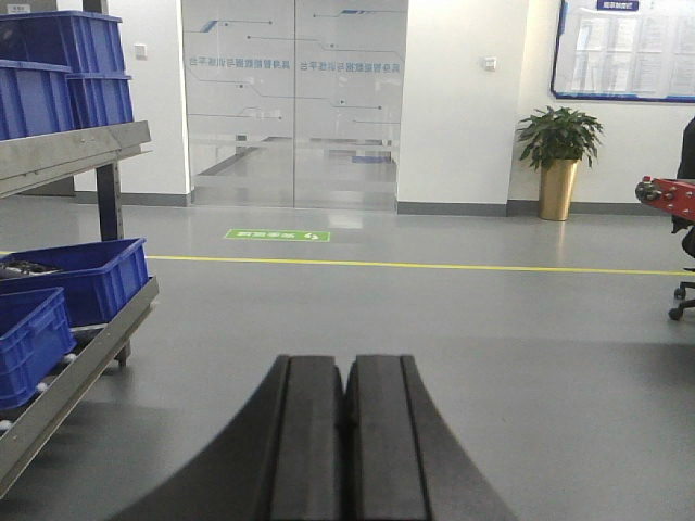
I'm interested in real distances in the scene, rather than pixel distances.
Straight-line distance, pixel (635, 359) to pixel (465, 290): 0.88 m.
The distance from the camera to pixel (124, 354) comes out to 1.96 m.
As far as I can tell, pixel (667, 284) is 2.98 m from the camera.
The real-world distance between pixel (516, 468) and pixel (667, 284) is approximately 2.03 m.
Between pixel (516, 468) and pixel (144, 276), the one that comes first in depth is pixel (516, 468).
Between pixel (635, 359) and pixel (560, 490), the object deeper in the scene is pixel (635, 359).
